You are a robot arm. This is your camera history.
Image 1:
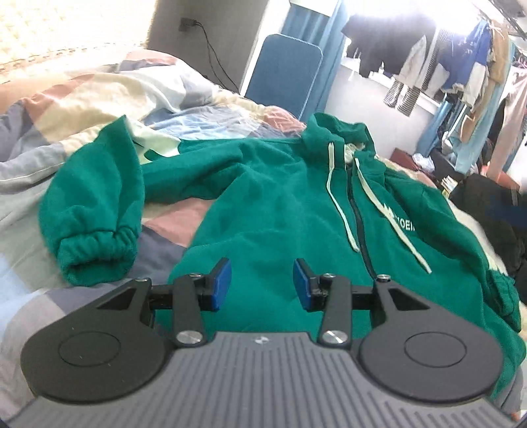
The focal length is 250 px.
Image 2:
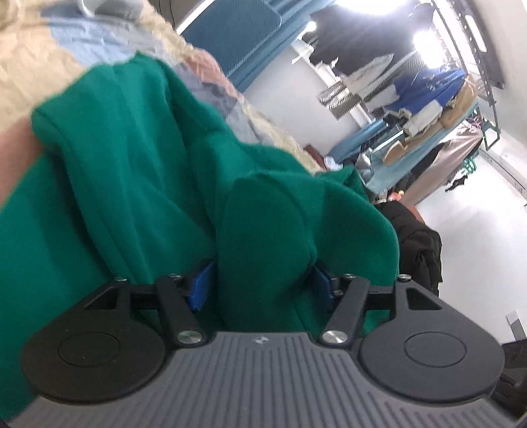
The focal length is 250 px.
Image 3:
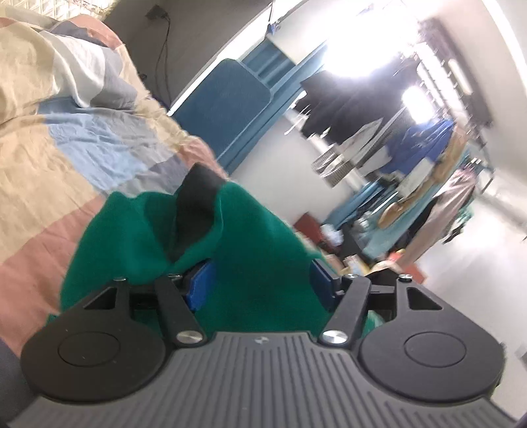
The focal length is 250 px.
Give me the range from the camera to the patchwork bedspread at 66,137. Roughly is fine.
~1 ft
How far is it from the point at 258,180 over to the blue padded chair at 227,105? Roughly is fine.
~4 ft
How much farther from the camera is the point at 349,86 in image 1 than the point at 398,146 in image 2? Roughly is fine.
2 ft
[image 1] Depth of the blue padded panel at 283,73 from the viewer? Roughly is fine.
~4 ft
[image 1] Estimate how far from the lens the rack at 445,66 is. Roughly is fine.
~4 ft
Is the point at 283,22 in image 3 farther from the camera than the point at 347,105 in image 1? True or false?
false
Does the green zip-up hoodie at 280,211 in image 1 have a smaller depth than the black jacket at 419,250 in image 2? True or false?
true
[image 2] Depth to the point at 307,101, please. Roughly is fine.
~7 ft
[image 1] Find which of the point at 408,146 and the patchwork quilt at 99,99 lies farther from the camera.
the point at 408,146
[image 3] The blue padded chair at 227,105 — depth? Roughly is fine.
~4 ft
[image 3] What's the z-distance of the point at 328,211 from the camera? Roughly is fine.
~9 ft
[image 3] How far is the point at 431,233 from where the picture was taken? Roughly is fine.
~5 ft
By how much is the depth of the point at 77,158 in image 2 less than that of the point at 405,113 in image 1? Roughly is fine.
5 ft
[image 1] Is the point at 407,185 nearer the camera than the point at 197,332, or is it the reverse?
the point at 197,332
